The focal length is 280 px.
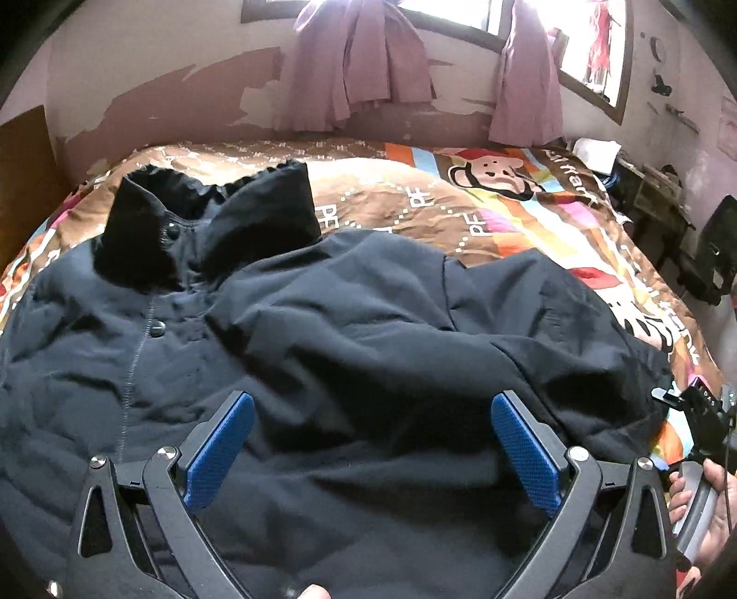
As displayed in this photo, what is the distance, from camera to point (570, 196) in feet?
2.131

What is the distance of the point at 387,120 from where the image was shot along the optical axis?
0.734m

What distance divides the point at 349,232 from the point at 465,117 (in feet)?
2.985

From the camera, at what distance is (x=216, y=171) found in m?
0.477

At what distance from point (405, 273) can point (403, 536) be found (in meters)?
0.151

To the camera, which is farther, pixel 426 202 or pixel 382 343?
pixel 426 202

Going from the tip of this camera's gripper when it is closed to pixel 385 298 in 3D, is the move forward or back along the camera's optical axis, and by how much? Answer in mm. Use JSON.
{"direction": "forward", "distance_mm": 34}

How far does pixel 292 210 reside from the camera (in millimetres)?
219

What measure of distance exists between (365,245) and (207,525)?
0.208 metres

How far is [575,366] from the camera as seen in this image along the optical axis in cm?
11.4

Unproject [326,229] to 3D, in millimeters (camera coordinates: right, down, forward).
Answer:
(-45, -83, 280)

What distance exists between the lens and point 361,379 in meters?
0.127

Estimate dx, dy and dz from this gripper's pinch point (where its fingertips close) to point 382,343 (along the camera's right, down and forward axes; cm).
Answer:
(0.6, -1.9, 0.3)

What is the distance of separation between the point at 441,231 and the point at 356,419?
8.33 inches

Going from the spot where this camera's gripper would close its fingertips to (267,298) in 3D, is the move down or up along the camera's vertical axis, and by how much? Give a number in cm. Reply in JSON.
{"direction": "up", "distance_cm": 4.3}

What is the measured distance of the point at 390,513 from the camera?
10.3 centimetres

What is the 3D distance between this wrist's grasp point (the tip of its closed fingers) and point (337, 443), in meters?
0.033

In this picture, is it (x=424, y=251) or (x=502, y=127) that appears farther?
(x=502, y=127)

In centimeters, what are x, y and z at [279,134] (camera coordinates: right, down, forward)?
(-27.5, -53.6, 70.7)

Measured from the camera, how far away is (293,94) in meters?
0.609

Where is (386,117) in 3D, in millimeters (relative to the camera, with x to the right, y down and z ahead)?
(50, -599, 725)

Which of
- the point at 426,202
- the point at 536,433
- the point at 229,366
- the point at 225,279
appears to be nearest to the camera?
the point at 536,433

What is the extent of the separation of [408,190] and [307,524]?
315 millimetres

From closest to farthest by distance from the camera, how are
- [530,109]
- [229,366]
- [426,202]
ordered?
[229,366], [426,202], [530,109]

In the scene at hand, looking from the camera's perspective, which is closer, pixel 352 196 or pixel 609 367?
pixel 609 367

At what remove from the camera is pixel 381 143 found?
0.662 metres

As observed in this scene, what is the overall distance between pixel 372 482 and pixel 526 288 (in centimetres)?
15.8
